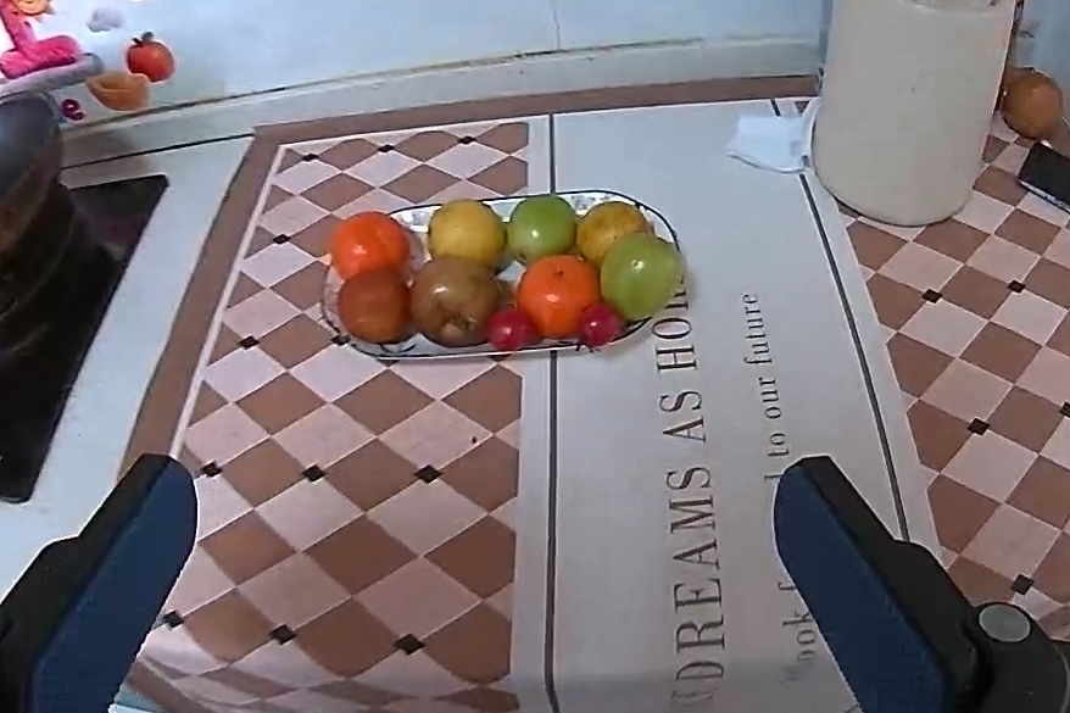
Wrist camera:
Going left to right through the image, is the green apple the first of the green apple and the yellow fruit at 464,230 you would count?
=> no
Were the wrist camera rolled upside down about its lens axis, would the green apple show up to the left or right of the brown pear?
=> left
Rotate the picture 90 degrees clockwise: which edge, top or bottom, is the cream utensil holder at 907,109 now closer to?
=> bottom
